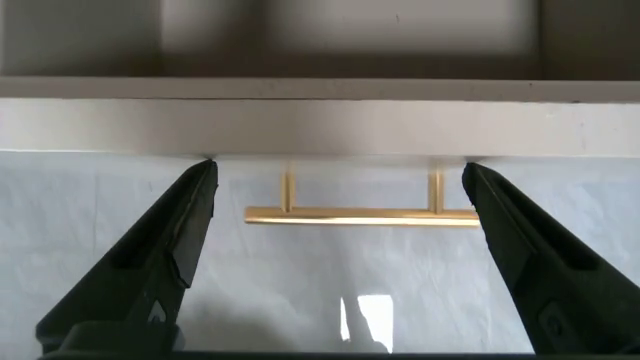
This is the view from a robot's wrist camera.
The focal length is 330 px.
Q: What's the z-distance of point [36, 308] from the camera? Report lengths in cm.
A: 70.2 cm
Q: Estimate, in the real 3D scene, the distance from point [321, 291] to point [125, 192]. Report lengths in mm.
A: 467 mm
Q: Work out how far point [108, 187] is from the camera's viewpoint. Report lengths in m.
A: 0.703 m
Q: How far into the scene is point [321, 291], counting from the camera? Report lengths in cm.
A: 66.7 cm
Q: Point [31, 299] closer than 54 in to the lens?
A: yes
